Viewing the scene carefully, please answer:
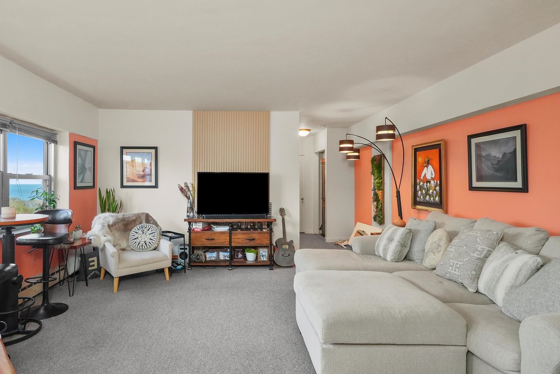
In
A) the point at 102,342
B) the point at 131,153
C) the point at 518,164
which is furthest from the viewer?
the point at 131,153

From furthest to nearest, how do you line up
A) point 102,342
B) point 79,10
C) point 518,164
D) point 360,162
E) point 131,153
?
point 360,162
point 131,153
point 518,164
point 102,342
point 79,10

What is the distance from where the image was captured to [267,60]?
10.5ft

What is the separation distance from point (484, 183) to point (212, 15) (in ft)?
10.2

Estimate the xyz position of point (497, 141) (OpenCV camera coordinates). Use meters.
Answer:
(2.06, -0.45, 3.46)

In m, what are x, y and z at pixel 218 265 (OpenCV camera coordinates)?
(-0.96, 1.18, 4.93)

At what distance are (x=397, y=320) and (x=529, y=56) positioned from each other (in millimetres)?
2425

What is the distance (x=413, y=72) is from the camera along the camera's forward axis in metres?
3.67

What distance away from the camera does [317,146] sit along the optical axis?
7.78 metres

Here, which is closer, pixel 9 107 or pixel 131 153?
pixel 9 107

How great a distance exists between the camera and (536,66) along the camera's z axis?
2869mm

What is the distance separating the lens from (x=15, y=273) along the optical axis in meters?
2.34

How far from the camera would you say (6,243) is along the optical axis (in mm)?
2615

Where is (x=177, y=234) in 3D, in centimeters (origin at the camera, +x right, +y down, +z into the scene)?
(-163, 73, 504)

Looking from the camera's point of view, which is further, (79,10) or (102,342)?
(102,342)

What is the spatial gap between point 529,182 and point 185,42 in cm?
321

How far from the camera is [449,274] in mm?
2919

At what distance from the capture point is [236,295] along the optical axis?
12.3 feet

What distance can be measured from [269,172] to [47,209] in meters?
3.19

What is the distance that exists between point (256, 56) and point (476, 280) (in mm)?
2590

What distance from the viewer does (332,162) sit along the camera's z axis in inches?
274

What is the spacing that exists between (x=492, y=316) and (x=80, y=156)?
489 centimetres

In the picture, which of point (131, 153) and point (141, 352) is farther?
point (131, 153)
